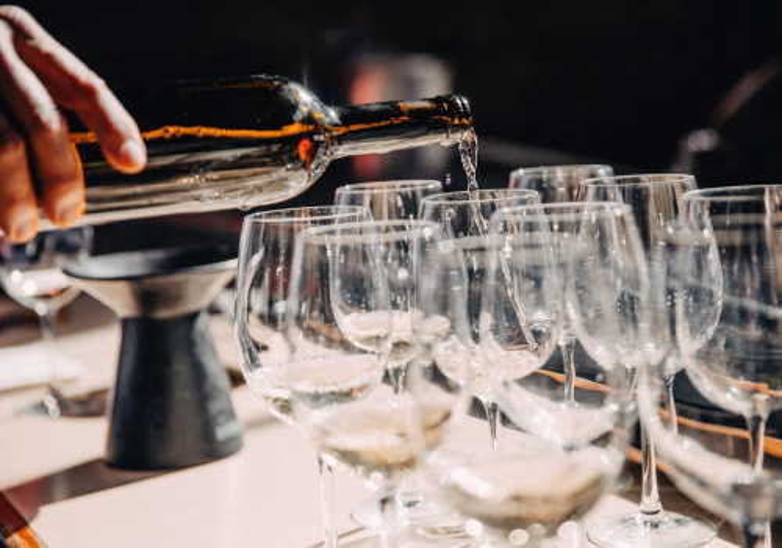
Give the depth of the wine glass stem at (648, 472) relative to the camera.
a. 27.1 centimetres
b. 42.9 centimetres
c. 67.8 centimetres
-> c
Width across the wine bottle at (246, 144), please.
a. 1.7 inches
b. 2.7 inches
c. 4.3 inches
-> b
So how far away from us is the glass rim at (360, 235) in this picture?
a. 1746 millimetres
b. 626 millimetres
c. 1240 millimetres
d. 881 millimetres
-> b
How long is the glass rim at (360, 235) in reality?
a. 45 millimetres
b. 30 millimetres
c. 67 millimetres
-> c
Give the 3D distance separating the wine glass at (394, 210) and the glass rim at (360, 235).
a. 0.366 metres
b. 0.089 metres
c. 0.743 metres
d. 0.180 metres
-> d
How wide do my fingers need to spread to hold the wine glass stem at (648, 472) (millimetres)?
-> 7 millimetres.
